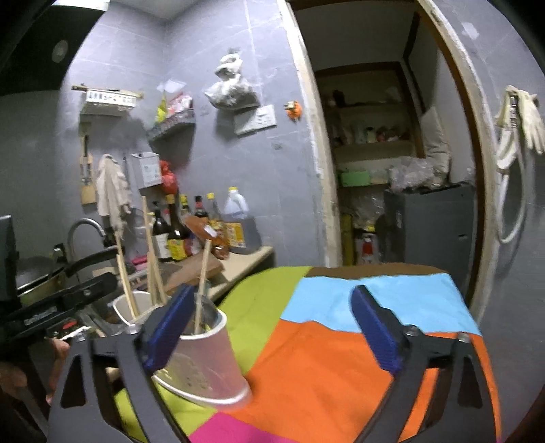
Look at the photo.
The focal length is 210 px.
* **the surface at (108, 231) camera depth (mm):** 645
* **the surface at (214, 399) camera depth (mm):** 177
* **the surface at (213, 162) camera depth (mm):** 853
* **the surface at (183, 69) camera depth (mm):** 807
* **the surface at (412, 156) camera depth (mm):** 1539
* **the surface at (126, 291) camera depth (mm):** 247
